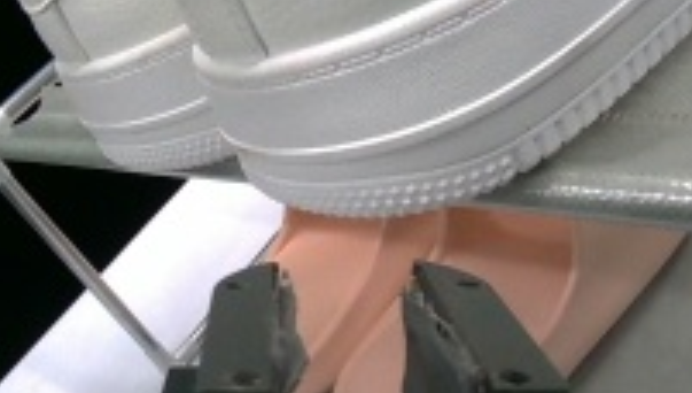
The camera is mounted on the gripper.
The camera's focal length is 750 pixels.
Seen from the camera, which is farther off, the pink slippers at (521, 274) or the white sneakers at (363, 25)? pink slippers
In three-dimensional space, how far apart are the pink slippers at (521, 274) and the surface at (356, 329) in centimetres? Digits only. 8.6
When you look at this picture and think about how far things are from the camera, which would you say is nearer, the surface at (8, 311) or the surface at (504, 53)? surface at (504, 53)
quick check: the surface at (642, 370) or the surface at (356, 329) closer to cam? surface at (642, 370)
